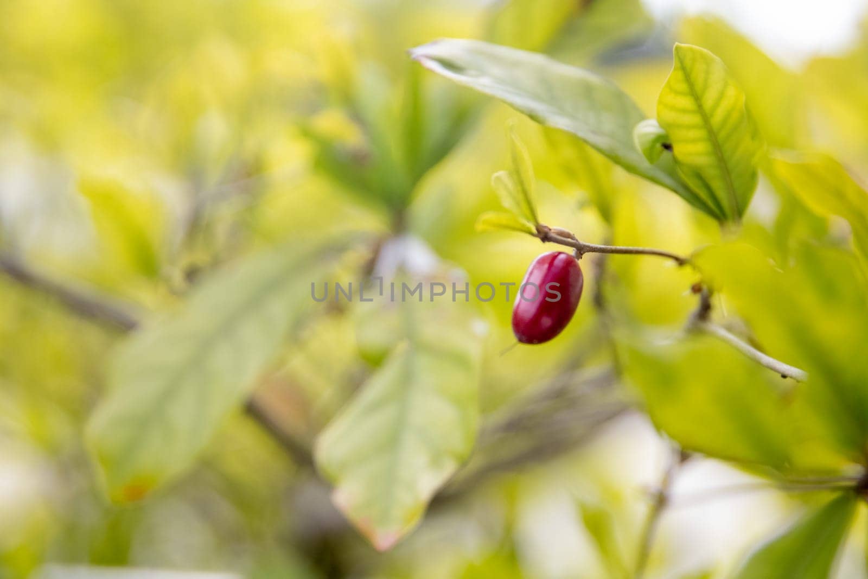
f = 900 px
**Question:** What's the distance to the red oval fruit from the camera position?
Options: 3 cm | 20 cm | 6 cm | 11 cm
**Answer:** 20 cm

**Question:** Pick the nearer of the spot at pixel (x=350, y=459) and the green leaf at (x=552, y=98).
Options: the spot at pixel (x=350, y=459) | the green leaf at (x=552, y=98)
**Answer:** the green leaf at (x=552, y=98)

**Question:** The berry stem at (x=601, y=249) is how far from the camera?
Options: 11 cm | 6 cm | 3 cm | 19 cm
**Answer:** 19 cm

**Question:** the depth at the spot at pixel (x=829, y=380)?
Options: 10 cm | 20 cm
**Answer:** 20 cm

